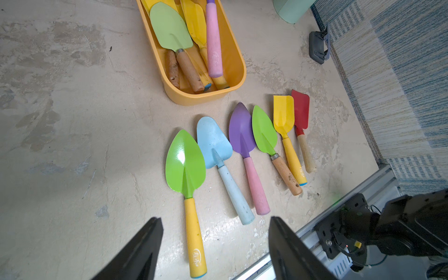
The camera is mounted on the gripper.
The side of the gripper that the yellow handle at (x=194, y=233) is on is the left.
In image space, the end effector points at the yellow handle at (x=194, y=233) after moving down.
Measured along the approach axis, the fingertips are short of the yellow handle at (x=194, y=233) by 9.3 centimeters.
